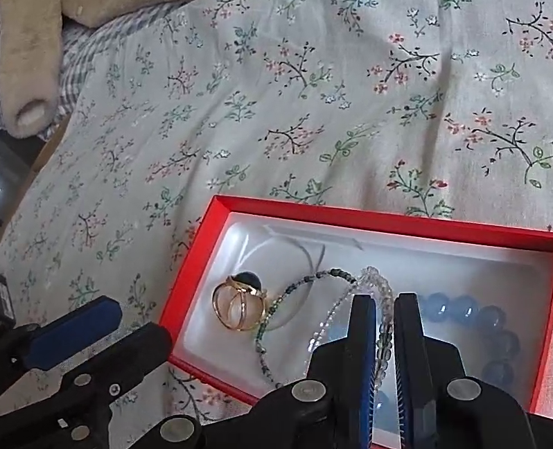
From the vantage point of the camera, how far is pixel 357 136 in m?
0.28

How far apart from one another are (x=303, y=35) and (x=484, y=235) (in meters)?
0.29

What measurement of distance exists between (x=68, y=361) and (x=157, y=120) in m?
0.26

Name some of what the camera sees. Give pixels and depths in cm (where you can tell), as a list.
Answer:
- dark stone (238, 301): 20.8 cm
- pale blue bead bracelet (477, 314)

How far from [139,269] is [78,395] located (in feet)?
0.65

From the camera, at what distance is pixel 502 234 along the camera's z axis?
0.14 meters

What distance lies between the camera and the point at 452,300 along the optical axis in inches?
6.05

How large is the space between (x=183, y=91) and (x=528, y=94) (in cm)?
36.2

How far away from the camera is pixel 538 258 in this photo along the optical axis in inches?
5.44

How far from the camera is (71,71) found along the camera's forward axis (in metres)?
0.68

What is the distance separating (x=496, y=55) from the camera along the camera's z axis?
26.7cm

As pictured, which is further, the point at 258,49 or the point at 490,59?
the point at 258,49

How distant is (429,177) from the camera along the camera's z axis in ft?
0.75

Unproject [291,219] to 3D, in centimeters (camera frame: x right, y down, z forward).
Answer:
(0.7, -0.3, 21.6)

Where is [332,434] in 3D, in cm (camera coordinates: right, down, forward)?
(0.8, 3.9, 7.2)

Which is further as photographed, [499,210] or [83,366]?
[499,210]

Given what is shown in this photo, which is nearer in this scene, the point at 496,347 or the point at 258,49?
the point at 496,347

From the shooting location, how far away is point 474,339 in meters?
0.14
